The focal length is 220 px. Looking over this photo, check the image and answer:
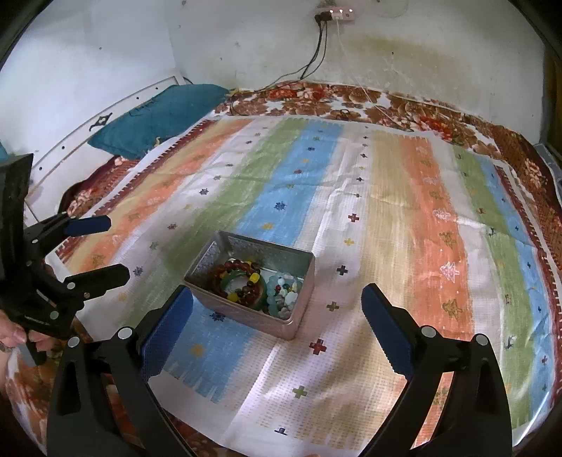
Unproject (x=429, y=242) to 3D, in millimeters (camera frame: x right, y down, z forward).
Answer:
(256, 21, 306)

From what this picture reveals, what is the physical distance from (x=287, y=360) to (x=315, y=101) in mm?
924

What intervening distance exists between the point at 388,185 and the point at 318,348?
355mm

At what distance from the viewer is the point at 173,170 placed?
56.1 centimetres

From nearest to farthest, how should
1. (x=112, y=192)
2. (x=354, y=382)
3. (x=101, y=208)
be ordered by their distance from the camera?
(x=354, y=382), (x=101, y=208), (x=112, y=192)

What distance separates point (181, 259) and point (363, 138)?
1.876ft

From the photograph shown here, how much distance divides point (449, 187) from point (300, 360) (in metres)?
0.503

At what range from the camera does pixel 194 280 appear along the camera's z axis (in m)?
0.255

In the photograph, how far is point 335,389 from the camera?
18.5 centimetres

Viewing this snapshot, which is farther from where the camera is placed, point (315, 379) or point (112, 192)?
point (112, 192)

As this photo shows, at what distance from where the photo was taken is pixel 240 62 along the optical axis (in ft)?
2.839

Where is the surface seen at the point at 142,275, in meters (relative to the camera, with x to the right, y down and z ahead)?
(-0.241, 0.080, 0.315)

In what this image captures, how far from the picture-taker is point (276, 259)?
0.284 meters

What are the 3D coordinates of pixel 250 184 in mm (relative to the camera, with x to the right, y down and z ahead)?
(-65, -99, 467)

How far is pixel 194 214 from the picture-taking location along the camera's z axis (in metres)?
0.415

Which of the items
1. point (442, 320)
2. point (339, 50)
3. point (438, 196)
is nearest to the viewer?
point (442, 320)

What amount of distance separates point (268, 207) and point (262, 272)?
0.146 metres

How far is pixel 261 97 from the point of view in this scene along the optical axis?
2.897ft

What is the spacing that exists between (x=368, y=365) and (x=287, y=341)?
102mm

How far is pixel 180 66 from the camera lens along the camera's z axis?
952 millimetres

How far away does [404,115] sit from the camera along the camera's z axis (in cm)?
64.6

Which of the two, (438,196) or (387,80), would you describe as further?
(387,80)
